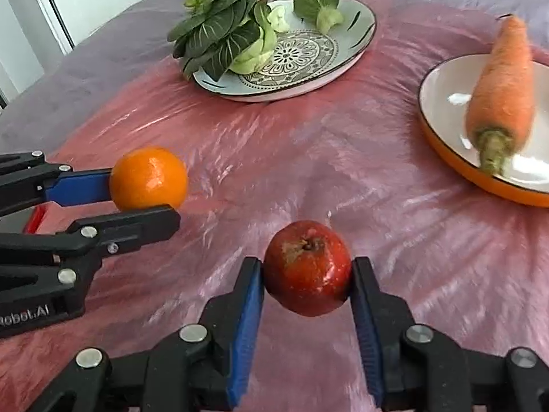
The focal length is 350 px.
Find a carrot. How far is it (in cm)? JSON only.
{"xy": [501, 107], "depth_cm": 19.3}
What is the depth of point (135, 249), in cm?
14.0
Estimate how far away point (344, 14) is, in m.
0.36
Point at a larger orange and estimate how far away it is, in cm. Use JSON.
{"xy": [148, 177], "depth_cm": 15.7}
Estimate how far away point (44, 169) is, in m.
0.15
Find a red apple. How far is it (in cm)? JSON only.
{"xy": [307, 260], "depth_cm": 10.3}
